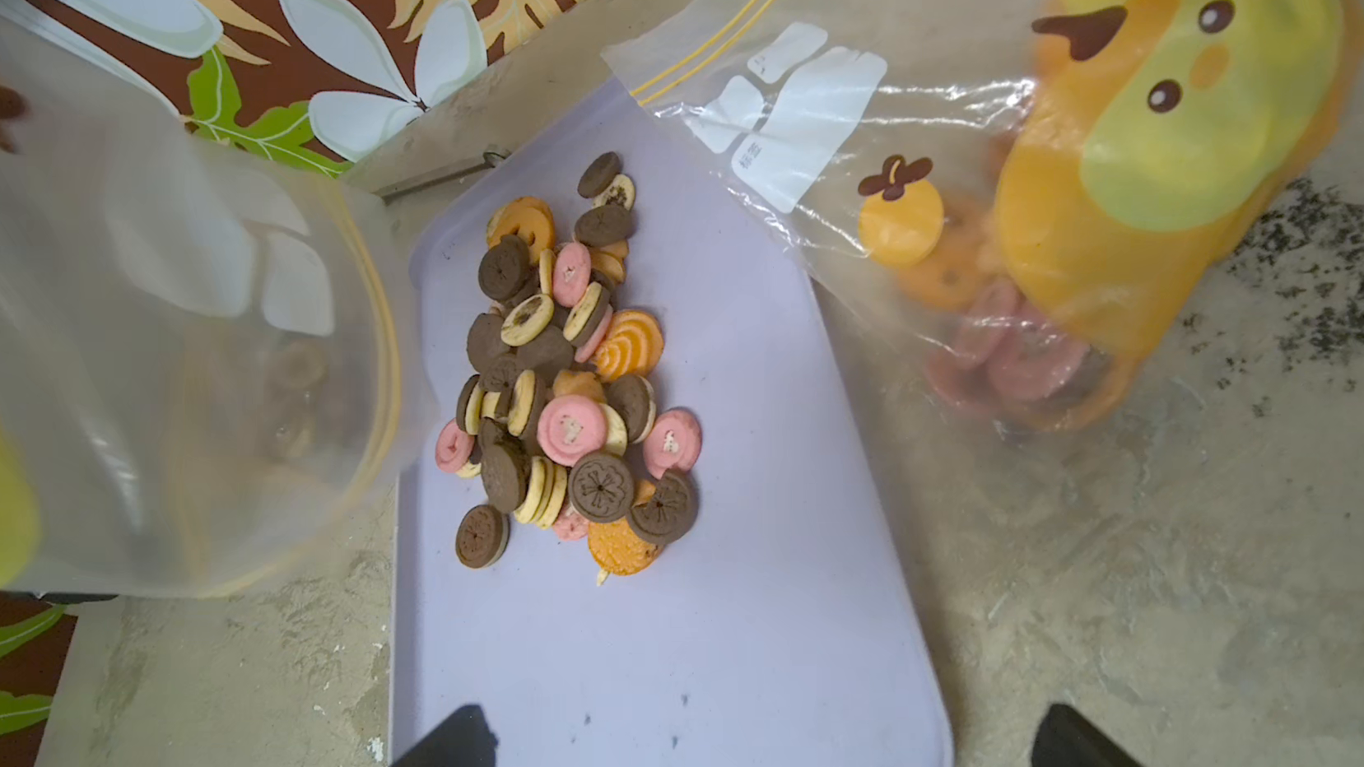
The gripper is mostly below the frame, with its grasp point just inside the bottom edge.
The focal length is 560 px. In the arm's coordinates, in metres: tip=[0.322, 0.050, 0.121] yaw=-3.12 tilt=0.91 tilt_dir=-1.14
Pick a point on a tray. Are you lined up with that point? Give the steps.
Tray: at (711, 703)
Spot straight below the gripper: (910, 691)
Offset right in the picture ≈ -0.078 m
Offset up in the picture ≈ -0.007 m
Picture right, in the arm's axes = (cos(yaw), sin(yaw)) = (cos(-3.12), sin(-3.12)) = (-1.000, -0.022)
Picture up, in the arm's axes = (-sin(yaw), cos(yaw)) = (0.022, -1.000)
Move = offset right · picture right + offset up · picture up = -0.078 · (-1.000, -0.022) + (-0.007) · (0.022, -1.000) = (0.078, 0.009) m
New position = tip + move = (0.322, 0.050) + (0.078, 0.009) = (0.400, 0.059) m
Length of the move = √(0.078² + 0.009²) = 0.079 m
Lined up (within 0.02 m)? 0.079 ≥ 0.02, so no
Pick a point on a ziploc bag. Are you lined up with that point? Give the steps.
Ziploc bag: at (1013, 123)
Spot straight below the gripper: (910, 691)
Offset right in the picture ≈ 0.055 m
Offset up in the picture ≈ 0.149 m
Picture right, in the arm's axes = (cos(yaw), sin(yaw)) = (cos(-3.12), sin(-3.12)) = (-1.000, -0.022)
Picture up, in the arm's axes = (-sin(yaw), cos(yaw)) = (0.022, -1.000)
Move = offset right · picture right + offset up · picture up = 0.055 · (-1.000, -0.022) + 0.149 · (0.022, -1.000) = (-0.052, -0.150) m
New position = tip + move = (0.322, 0.050) + (-0.052, -0.150) = (0.270, -0.100) m
Length of the move = √((-0.052)² + (-0.150)²) = 0.159 m
Lined up (within 0.02 m)? 0.159 ≥ 0.02, so no
